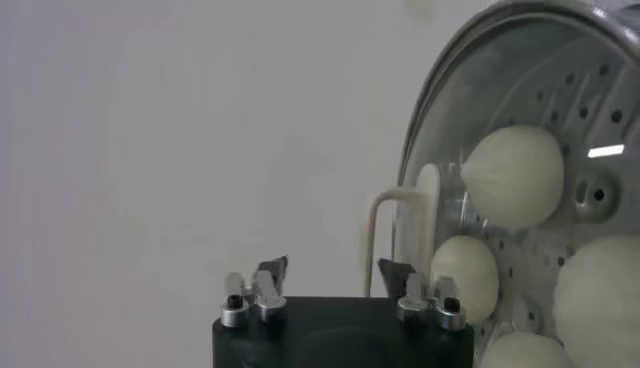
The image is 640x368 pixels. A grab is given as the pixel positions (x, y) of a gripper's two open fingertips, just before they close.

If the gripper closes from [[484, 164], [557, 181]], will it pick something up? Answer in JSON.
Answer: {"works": true}

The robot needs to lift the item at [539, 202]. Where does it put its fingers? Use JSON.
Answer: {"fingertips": [[503, 236], [513, 118]]}

